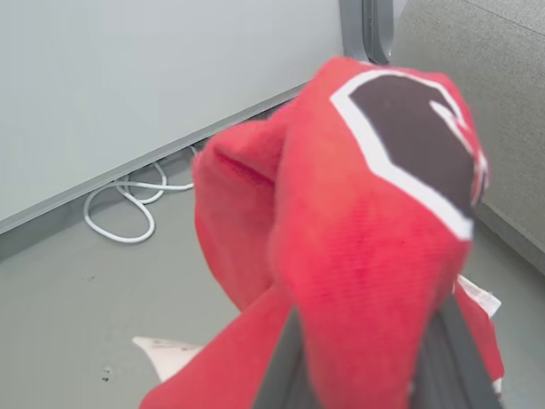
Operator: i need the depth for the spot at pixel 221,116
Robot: I'd say 30.6 inches.
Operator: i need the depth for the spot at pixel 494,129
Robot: I'd say 16.6 inches.
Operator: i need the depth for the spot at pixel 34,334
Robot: I'd say 26.4 inches.
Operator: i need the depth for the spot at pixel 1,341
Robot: I'd say 26.6 inches.
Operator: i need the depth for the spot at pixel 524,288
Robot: I'd say 21.1 inches.
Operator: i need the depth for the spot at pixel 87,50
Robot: I'd say 24.4 inches.
